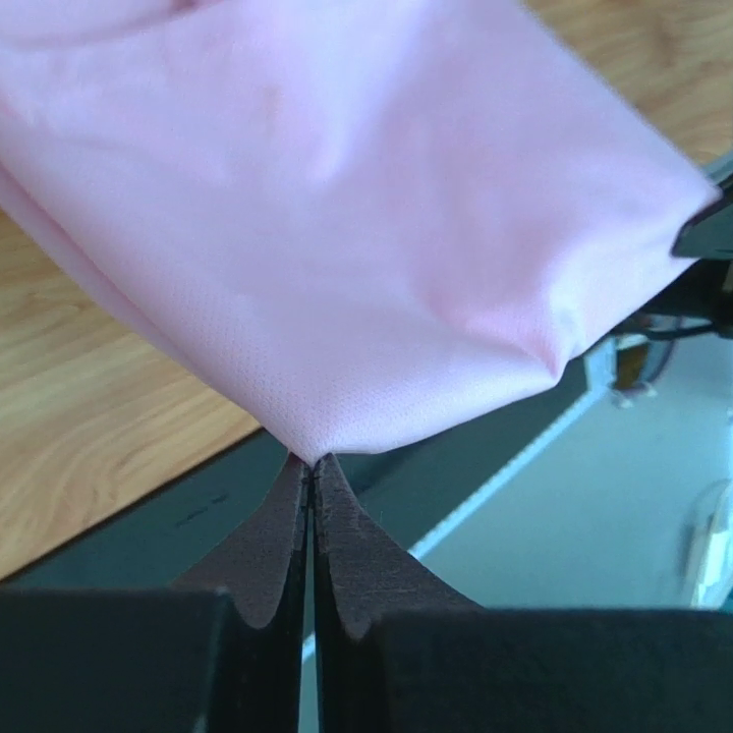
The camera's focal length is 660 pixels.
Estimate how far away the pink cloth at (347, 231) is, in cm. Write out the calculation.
Physical span ≈ 23.2 cm
Edges: (24, 231), (677, 231)
Span in pixels = 677 - 24 = 653 px
Distance = focal length × physical span / span in pixels = 660 × 23.2 / 653 = 23.4 cm
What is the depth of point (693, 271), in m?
0.449
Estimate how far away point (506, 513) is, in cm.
46.0
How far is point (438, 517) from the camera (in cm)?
40.6
